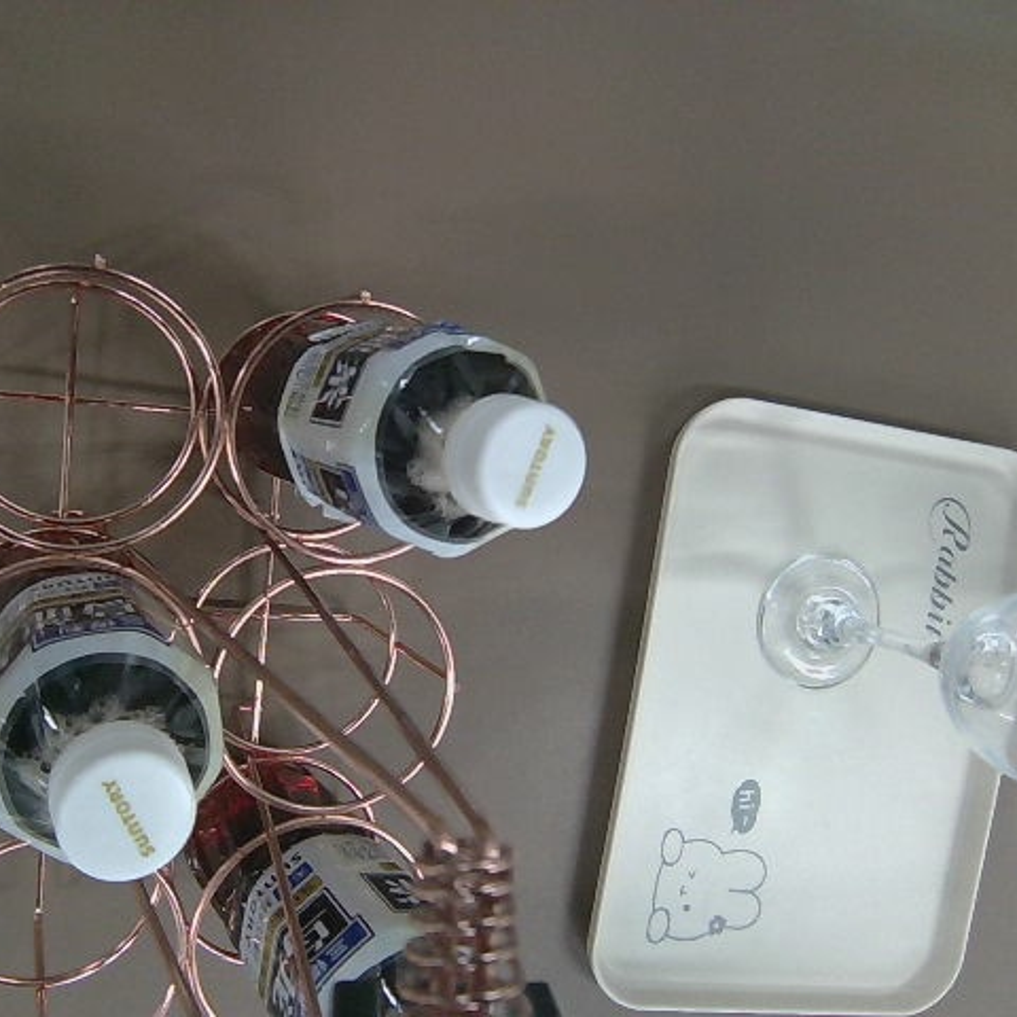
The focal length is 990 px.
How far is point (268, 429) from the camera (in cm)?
36.5
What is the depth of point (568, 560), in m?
0.48
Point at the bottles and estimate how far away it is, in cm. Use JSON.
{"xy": [511, 456], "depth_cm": 25.0}
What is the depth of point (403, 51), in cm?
44.0
